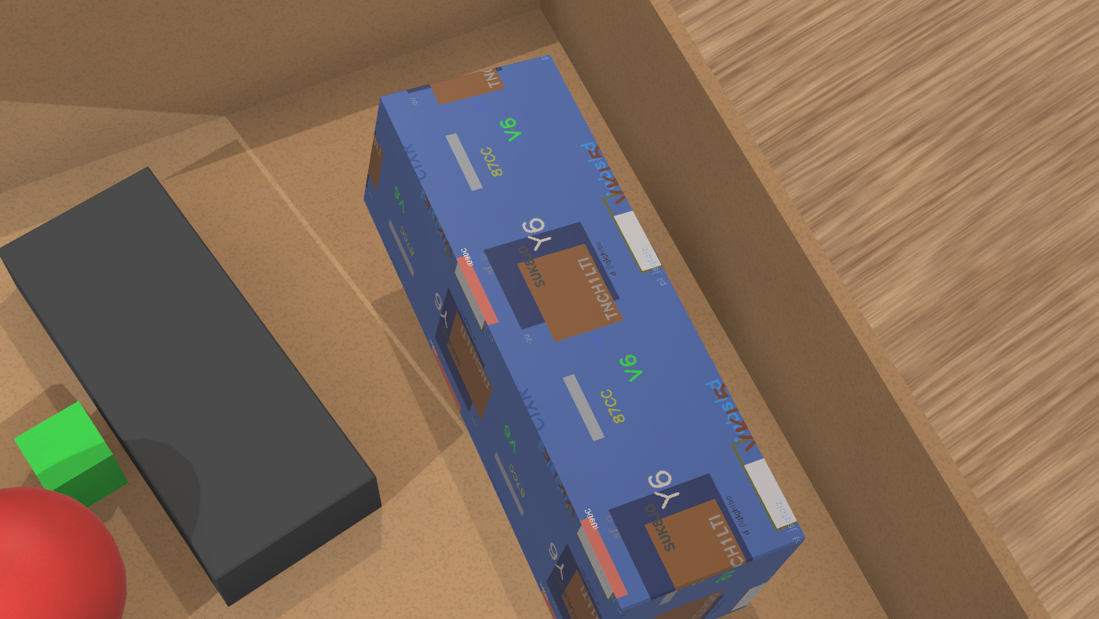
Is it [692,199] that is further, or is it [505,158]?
[692,199]

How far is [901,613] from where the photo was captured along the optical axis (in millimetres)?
618

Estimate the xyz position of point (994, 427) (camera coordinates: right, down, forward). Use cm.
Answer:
(18.7, 5.0, 67.8)

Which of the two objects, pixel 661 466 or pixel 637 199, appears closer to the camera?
pixel 661 466

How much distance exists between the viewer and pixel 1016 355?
2.279ft

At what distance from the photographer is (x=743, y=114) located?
75.4 centimetres

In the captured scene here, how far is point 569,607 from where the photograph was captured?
570mm

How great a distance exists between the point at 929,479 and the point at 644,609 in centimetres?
10.7

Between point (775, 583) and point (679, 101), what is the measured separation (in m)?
0.195

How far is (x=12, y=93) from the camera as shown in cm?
67.3

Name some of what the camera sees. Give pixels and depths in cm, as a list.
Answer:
- block (71, 456): 63.0 cm

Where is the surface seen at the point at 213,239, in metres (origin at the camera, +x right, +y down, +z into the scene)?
(-0.148, -0.031, 0.713)

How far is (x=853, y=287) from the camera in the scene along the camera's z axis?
71.0cm

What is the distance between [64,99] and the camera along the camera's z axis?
27.15 inches

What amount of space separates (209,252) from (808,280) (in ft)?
0.826

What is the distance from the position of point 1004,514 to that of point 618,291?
200mm

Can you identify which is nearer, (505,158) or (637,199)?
(505,158)

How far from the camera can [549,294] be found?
0.575 m
